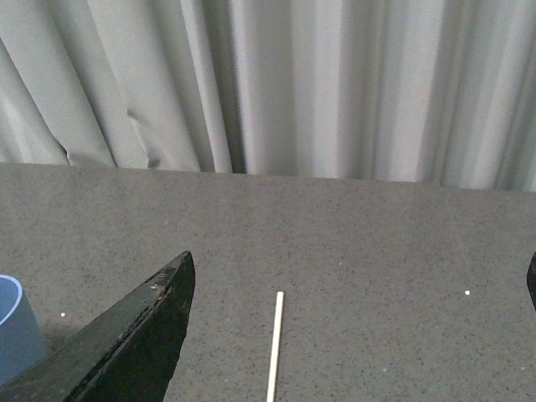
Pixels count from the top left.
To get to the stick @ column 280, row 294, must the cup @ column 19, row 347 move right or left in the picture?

right

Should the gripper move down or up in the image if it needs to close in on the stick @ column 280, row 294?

down

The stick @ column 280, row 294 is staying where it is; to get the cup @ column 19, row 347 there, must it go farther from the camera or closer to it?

farther

